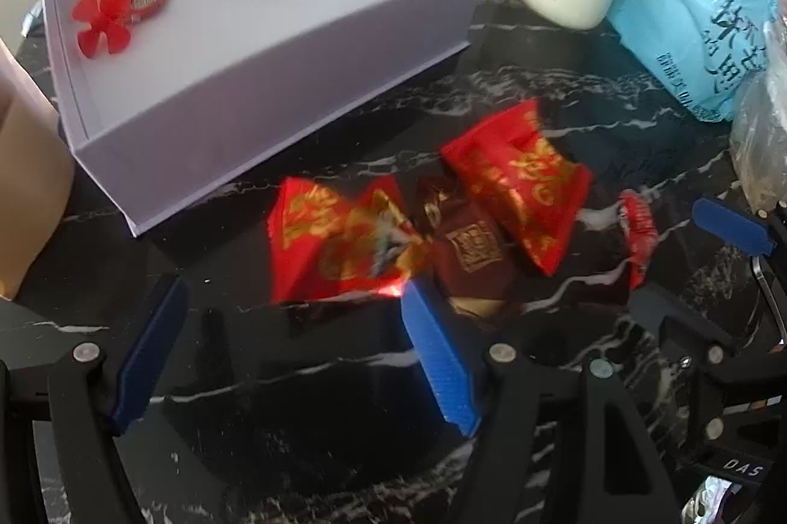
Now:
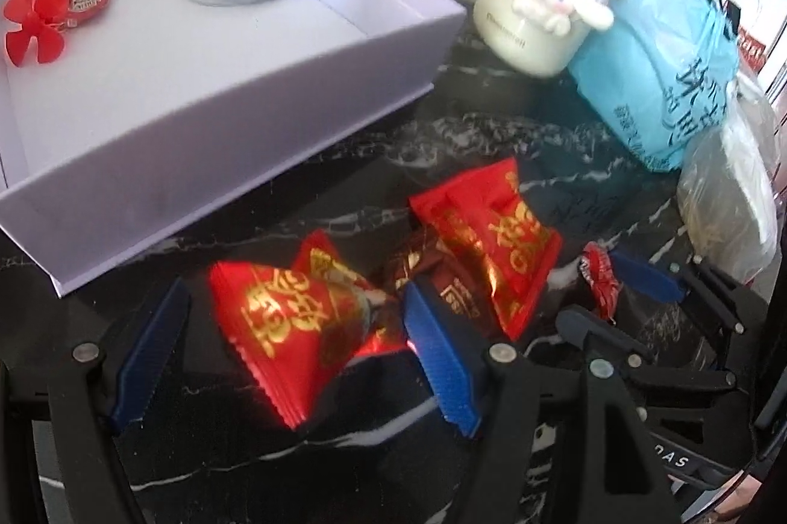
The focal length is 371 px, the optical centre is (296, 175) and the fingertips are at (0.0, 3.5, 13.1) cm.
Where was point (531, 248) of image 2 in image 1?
[555, 181]
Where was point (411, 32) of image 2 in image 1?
out of view
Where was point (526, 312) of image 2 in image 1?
[560, 247]
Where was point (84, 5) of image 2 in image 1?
[144, 2]
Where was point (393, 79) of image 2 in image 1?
[424, 35]
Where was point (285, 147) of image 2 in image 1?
[330, 101]
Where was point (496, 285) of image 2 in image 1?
[524, 218]
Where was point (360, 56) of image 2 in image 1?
[385, 14]
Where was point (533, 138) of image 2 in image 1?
[571, 88]
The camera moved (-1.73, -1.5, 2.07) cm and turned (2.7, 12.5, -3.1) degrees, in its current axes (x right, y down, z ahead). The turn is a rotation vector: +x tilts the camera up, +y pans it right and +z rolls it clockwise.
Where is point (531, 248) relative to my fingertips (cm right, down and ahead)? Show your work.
In image 1: (555, 181)
Lens distortion: noticeable, but triangulation still works here
Corrected for the turn = (555, 181) rotated by (-2.7, -12.5, 3.1) degrees = (449, 207)
Shift in x = 449 - 531 = -82 px
Pixels from centre = 449 - 296 = 153 px
Depth = (focal length × move right - pixels from centre × move ahead) / shift = (371 × (-1.73) - 153 × 2.07) / (-82) = (-641.83 - 316.71) / (-82) = -958.54 / (-82) = 11.7 cm
Right of the camera ≈ 8.8 cm
Down from the camera ≈ 2.7 cm
Offset = (right, down, depth) - fingertips = (8.8, 2.7, 11.7) - (0.0, 3.5, 13.1) = (8.8, -0.8, -1.4) cm
Between the fingers? no
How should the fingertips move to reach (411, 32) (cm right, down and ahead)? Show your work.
In image 1: out of view, so can't triangulate
Depth ≈ 14.5 cm
Right of the camera ≈ 4.9 cm
Down from the camera ≈ -6.2 cm
Offset = (right, down, depth) - fingertips = (4.9, -6.2, 14.5) - (0.0, 3.5, 13.1) = (4.9, -9.7, 1.4) cm
Between the fingers? no
